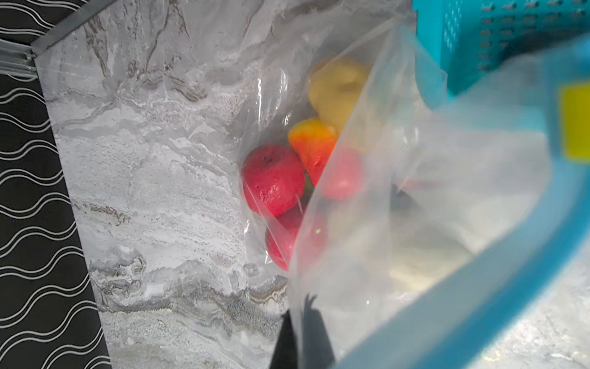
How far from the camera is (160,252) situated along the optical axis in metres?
0.393

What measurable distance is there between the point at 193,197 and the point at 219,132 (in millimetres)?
80

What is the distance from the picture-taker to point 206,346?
15.12 inches

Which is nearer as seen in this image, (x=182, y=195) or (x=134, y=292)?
(x=182, y=195)

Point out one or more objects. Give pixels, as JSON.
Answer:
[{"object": "zip-top bag", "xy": [419, 206]}]

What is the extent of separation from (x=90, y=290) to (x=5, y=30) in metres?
0.381

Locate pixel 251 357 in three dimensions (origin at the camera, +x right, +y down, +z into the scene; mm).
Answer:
(-49, 181, 362)

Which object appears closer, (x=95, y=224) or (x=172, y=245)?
(x=172, y=245)

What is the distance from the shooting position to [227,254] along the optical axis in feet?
1.168

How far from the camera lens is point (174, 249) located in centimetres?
38.4

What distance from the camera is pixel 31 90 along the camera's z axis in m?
0.492

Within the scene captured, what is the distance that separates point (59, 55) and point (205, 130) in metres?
0.259

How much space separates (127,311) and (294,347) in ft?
1.410

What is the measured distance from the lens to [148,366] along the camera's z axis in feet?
1.388

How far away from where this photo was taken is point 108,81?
15.40 inches

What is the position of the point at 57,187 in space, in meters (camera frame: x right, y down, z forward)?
(-0.377, 0.002, 0.498)

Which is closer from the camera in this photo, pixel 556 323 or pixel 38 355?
pixel 556 323

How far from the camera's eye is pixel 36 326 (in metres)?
0.441
